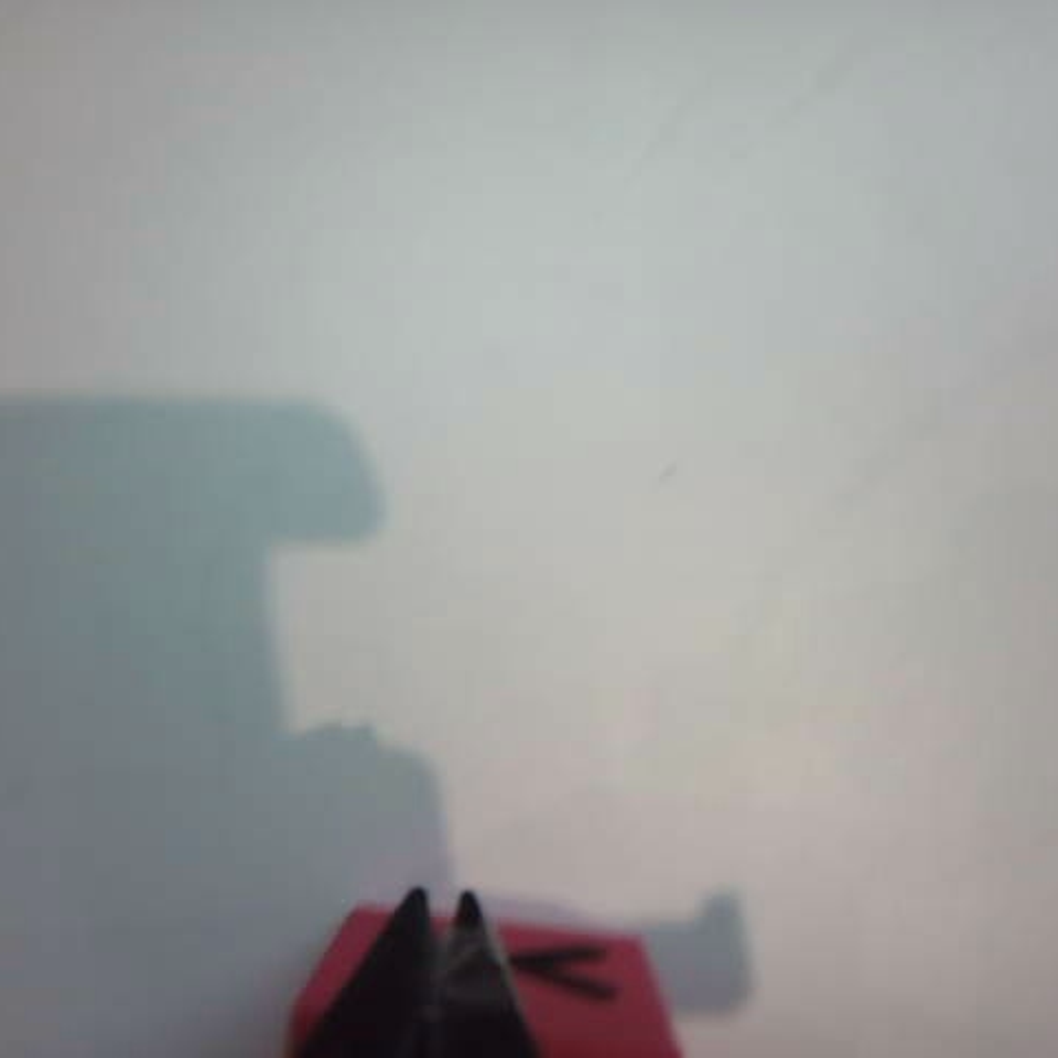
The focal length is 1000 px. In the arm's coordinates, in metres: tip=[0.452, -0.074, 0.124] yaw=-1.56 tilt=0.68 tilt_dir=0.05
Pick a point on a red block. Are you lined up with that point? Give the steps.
Red block: pixel (609, 1023)
Going straight down, the gripper lands at: (496, 828)
Error right in the image ≈ 0.020 m
Error up in the image ≈ -0.029 m
Image right, in the arm's axes = (cos(yaw), sin(yaw)) = (cos(-1.56), sin(-1.56)) = (0.011, -1.000)
Image up, in the arm's axes = (-sin(yaw), cos(yaw)) = (1.000, 0.011)
Move = error right × image right + error up × image up = 0.020 × (0.011, -1.000) + (-0.029) × (1.000, 0.011) = (-0.029, -0.020) m
New position = tip + move = (0.452, -0.074) + (-0.029, -0.020) = (0.423, -0.094) m
Length of the move = √((-0.029)² + (-0.020)²) = 0.035 m
Lined up (within 0.02 m)? 0.035 ≥ 0.02, so no
